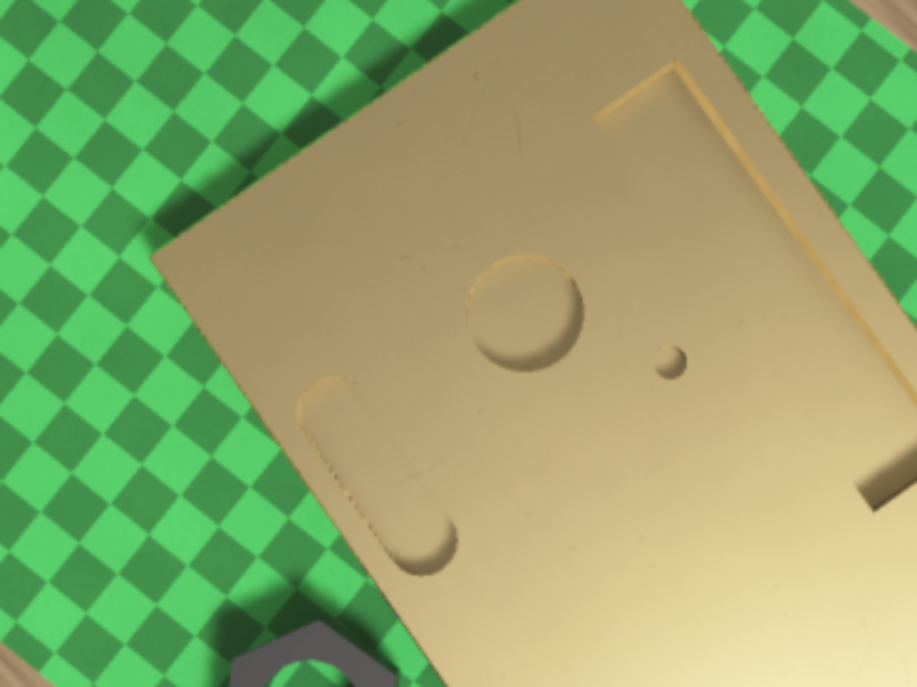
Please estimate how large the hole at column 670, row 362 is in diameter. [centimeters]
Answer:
0.7
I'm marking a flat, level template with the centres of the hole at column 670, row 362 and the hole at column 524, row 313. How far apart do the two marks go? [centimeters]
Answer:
3.0
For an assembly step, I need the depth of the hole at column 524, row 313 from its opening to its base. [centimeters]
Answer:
0.7
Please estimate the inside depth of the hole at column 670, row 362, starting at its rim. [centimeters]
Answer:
0.5
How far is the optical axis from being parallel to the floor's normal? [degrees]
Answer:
5
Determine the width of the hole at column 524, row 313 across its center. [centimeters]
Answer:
2.3
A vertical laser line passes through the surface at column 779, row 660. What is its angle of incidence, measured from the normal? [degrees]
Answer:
0
